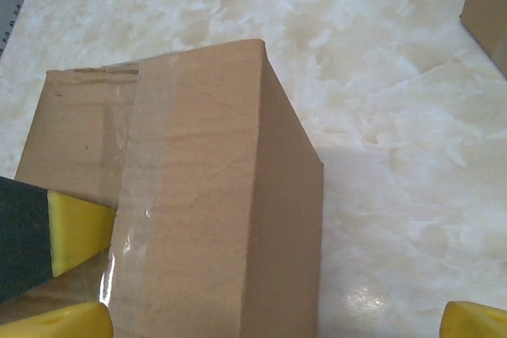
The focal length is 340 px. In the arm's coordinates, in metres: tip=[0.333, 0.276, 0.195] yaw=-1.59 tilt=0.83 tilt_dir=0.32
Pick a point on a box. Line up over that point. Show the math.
Box: pixel (505, 16)
Going straight down, the gripper lands at: (356, 307)
Error right in the picture ≈ 0.124 m
Error up in the picture ≈ 0.194 m
Picture right, in the arm's axes = (cos(yaw), sin(yaw)) = (cos(-1.59), sin(-1.59)) = (-0.019, -1.000)
Picture up, in the arm's axes = (-sin(yaw), cos(yaw)) = (1.000, -0.019)
Move = error right × picture right + error up × picture up = 0.124 × (-0.019, -1.000) + 0.194 × (1.000, -0.019) = (0.192, -0.128) m
New position = tip + move = (0.333, 0.276) + (0.192, -0.128) = (0.525, 0.148) m
Length of the move = √(0.192² + (-0.128)²) = 0.231 m
Lined up before moving (within 0.02 m)? 0.231 ≥ 0.02, so no
